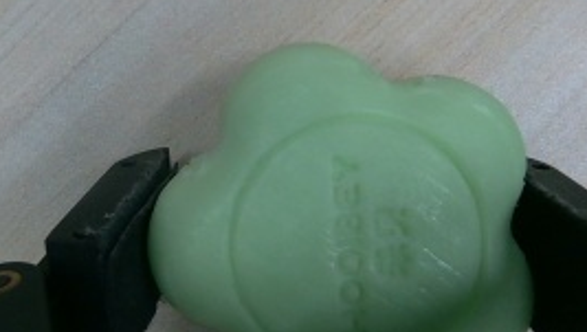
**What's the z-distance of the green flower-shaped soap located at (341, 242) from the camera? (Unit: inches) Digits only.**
2.7

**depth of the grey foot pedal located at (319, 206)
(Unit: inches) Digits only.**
Not in view

